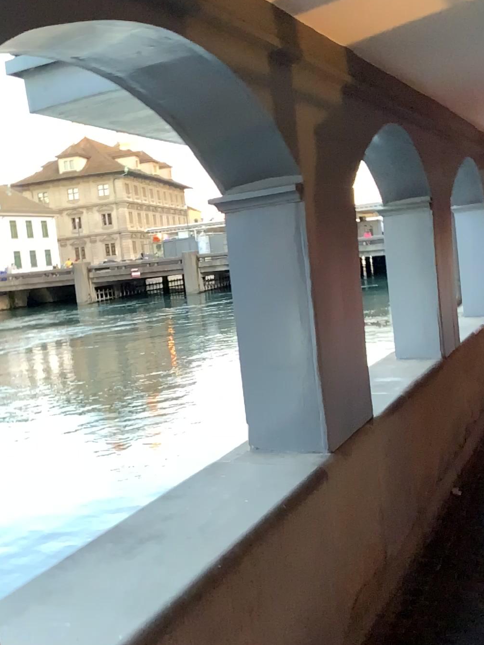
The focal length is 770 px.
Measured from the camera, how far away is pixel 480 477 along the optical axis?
4534 mm

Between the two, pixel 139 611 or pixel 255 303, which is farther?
pixel 255 303

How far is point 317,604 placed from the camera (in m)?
2.41

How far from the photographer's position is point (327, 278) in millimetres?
2788

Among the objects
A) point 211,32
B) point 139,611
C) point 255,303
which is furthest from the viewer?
point 255,303

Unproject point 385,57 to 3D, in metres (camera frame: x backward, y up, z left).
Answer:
(-3.21, 1.11, -0.60)

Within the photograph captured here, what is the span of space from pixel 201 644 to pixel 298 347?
121cm

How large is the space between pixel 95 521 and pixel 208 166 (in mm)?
1234

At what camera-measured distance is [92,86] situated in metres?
3.21

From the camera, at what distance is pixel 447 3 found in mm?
2576

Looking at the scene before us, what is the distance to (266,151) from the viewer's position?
103 inches

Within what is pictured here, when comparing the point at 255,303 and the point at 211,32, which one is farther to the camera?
the point at 255,303

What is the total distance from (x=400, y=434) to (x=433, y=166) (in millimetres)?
1645

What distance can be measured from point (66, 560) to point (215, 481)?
660mm

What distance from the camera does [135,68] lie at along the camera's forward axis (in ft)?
7.23

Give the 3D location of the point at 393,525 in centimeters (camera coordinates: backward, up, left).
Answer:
(-329, -85, -63)

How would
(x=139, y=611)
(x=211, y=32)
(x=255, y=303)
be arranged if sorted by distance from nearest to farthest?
(x=139, y=611)
(x=211, y=32)
(x=255, y=303)

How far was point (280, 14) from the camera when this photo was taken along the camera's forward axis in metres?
2.39

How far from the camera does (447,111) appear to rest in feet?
14.7

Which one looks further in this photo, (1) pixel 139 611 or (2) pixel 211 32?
(2) pixel 211 32

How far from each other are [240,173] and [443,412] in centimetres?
229

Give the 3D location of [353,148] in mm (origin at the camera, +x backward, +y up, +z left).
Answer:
(-3111, 705, -449)

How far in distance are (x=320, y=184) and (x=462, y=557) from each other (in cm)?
178
